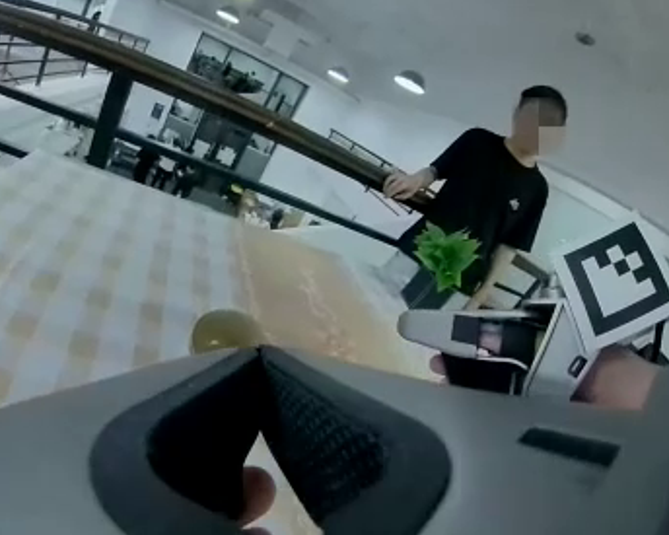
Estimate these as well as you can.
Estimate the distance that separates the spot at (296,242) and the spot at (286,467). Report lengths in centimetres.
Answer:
69.9
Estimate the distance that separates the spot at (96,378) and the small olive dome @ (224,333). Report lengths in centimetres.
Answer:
15.8
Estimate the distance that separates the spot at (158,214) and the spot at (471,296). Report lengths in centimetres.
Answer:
119.4
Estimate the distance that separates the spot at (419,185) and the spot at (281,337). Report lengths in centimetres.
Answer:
82.0
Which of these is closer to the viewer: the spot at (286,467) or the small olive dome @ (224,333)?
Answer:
spot at (286,467)
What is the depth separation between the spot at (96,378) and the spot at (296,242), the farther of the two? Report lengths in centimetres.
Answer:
54.3
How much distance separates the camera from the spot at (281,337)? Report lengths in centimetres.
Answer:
46.9
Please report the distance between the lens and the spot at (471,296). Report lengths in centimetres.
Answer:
124.2
